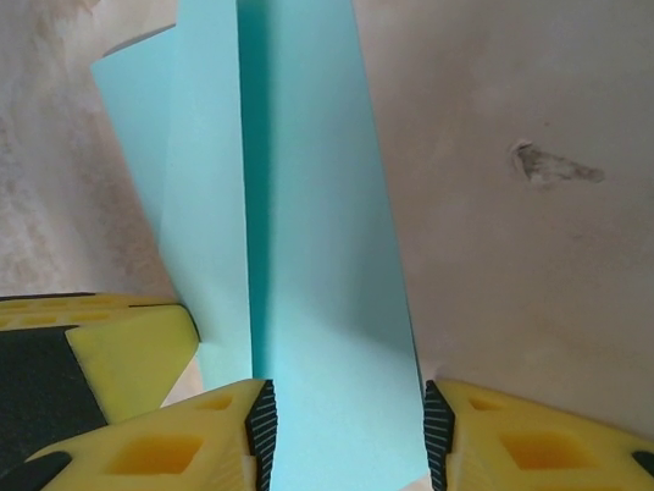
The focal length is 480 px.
the paper near column 328, row 324 lateral offset ... Left: 5 millimeters.
the paper near column 328, row 324 above/below tool axis (wrist cam) ... Up: 5 millimeters.
